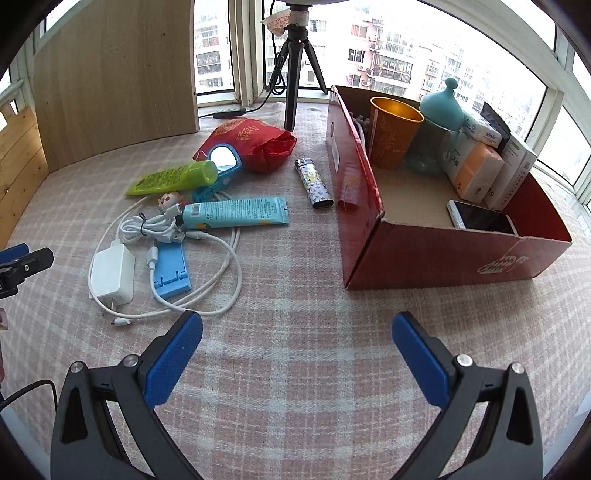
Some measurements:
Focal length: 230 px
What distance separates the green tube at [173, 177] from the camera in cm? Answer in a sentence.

In this image, the depth of the green tube at [173, 177] is roughly 22.1 centimeters.

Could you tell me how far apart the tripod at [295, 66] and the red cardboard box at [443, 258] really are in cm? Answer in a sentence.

The distance separating the tripod at [295, 66] and the red cardboard box at [443, 258] is roughly 33.6 centimeters.

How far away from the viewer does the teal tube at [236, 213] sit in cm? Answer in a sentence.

Along the camera's viewing axis, the teal tube at [236, 213] is 21.1 centimeters out.

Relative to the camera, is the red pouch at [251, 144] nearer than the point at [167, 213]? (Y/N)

N

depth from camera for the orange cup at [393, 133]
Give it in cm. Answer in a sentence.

The range from the camera to the orange cup at [393, 133] is 22.7 centimeters.

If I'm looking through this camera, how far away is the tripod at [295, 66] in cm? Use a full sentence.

The distance between the camera and the tripod at [295, 66] comes out to 27.4 centimeters.

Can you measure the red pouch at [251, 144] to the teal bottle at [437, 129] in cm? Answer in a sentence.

The actual distance between the red pouch at [251, 144] and the teal bottle at [437, 129] is close to 23.4 centimeters.

